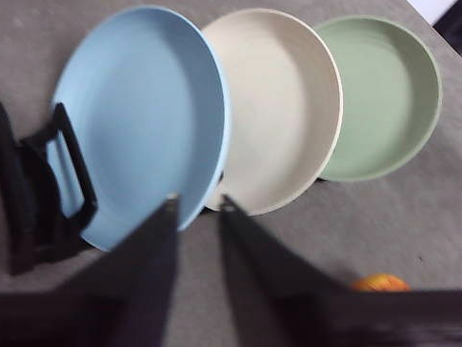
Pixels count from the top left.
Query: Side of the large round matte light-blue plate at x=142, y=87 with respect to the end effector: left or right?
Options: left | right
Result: left
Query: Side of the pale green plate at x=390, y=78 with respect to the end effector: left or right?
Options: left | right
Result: right
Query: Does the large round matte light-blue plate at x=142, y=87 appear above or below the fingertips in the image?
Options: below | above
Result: above
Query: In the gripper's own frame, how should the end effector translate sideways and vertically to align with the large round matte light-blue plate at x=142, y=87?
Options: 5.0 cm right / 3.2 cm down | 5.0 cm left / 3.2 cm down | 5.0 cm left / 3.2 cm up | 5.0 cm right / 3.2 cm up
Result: 5.0 cm left / 3.2 cm down
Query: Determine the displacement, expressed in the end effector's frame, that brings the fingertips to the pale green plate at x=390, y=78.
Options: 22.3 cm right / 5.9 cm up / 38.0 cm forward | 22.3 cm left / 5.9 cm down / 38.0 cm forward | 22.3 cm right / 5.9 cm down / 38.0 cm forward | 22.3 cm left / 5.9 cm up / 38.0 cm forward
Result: 22.3 cm right / 5.9 cm down / 38.0 cm forward
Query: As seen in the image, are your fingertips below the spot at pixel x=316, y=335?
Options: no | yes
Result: no
